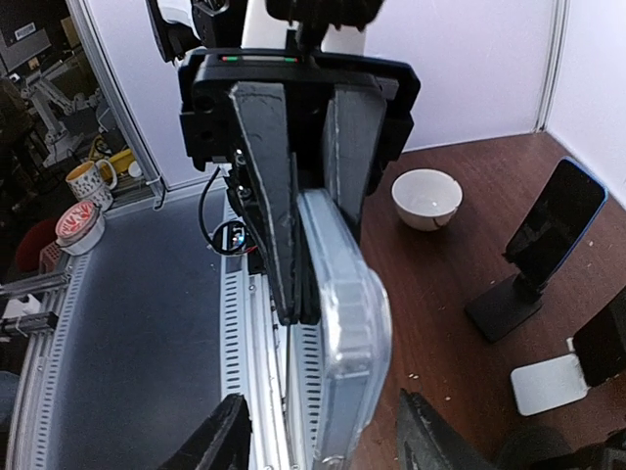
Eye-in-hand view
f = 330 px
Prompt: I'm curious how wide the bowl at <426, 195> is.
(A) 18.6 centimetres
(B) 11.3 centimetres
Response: (B)

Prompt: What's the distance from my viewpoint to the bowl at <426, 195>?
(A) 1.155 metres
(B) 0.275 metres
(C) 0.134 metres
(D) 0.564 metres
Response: (D)

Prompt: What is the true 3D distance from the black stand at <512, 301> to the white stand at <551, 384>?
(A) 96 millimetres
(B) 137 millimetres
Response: (B)

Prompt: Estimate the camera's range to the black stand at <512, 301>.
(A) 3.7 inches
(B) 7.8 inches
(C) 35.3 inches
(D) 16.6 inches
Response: (D)

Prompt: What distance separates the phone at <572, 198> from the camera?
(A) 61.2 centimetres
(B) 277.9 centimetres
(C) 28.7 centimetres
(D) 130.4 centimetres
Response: (C)

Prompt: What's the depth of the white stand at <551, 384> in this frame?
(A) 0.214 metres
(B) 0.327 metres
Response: (B)

